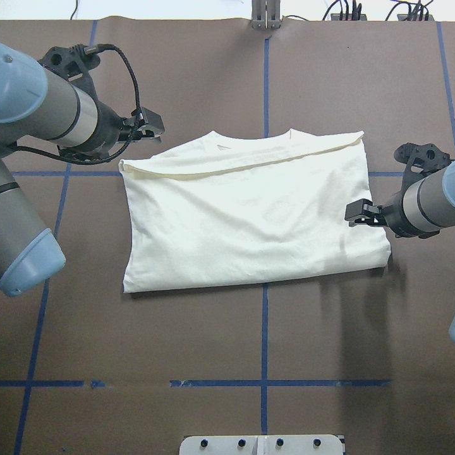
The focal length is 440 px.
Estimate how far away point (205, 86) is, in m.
0.975
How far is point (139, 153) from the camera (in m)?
0.912
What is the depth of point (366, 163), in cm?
89.2
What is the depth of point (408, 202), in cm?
62.0
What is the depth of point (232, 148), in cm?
89.9
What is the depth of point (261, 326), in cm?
79.1
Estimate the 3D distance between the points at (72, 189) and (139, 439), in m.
0.491
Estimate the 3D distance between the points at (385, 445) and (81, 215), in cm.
68.8
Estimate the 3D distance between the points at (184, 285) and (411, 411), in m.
0.447
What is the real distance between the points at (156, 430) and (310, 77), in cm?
76.7
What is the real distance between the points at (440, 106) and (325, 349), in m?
0.582
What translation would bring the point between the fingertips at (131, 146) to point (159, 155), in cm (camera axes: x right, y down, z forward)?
0.1, -1.3, 17.0
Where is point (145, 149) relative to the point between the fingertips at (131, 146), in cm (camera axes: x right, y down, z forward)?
-3.4, -2.9, 18.7
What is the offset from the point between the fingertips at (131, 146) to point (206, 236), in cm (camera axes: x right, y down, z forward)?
10.7, 15.1, 10.3
